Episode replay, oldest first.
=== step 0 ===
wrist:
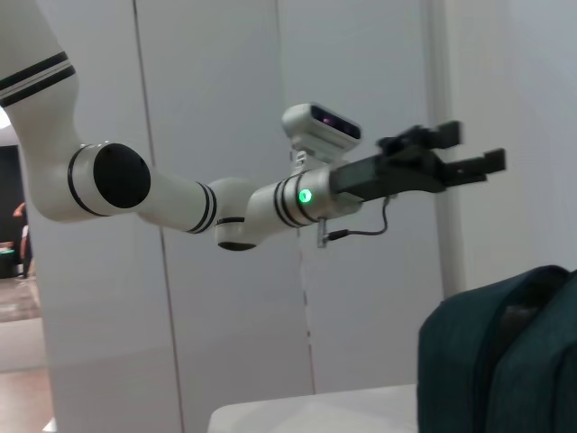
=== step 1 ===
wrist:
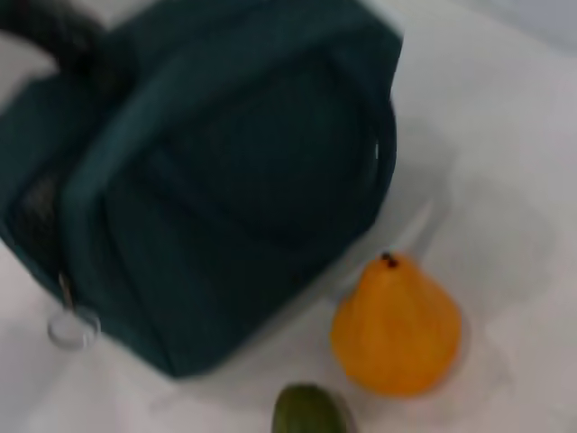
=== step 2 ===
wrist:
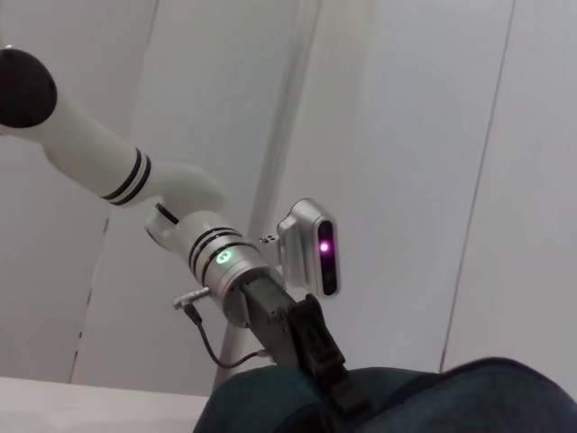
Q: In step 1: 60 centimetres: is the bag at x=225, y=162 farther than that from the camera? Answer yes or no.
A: no
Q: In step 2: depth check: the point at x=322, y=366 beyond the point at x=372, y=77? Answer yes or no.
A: no
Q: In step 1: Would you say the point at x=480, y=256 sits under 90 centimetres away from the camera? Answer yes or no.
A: yes
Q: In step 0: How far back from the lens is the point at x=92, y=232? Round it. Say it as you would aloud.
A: one hundred fifty-eight centimetres
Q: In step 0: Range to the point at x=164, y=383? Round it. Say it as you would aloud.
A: one hundred sixty-two centimetres
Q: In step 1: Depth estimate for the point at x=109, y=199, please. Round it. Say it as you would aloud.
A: twenty-six centimetres
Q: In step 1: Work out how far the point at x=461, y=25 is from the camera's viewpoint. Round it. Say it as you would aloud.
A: fifty-six centimetres
